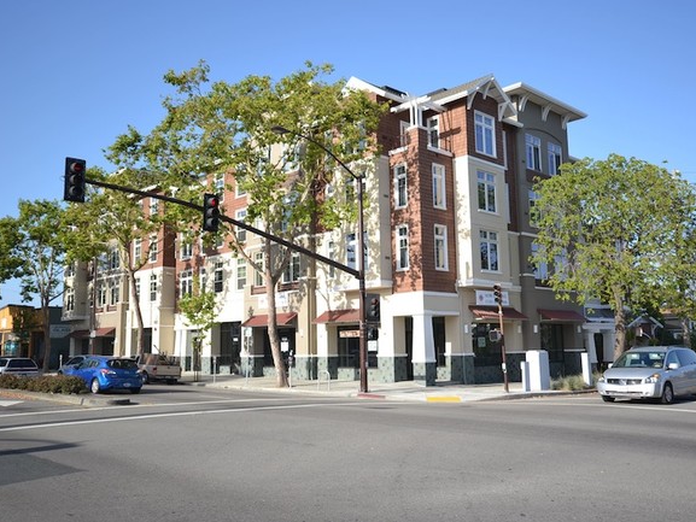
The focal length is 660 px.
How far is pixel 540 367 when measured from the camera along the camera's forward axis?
2679cm

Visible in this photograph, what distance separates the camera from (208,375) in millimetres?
43974

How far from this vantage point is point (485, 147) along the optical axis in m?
35.5

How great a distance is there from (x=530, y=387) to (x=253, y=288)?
2023 centimetres

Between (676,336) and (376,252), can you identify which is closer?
(376,252)

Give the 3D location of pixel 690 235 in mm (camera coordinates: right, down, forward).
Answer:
(16212, -1198, 31076)

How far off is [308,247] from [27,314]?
3546 centimetres

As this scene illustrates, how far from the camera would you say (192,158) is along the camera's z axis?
31604 millimetres

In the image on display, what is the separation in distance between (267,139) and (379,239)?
7.46 m

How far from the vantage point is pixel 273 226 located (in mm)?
34521

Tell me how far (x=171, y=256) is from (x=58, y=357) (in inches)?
858

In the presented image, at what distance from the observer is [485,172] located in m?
34.9

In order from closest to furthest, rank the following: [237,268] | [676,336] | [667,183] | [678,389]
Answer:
[678,389], [667,183], [237,268], [676,336]

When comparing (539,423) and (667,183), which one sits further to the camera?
(667,183)

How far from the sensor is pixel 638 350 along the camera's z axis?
20.9m

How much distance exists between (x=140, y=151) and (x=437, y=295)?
1958 centimetres

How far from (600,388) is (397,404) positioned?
6.26 metres

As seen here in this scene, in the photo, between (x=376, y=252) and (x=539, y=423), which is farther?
(x=376, y=252)

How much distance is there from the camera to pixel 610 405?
62.1 feet

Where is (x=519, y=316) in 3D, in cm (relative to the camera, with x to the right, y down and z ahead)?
(906, 294, 3471)

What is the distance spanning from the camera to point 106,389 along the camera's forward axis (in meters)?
26.3

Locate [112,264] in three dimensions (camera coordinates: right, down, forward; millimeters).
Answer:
(-20066, 310, 55882)

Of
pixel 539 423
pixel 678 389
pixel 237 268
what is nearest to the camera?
pixel 539 423
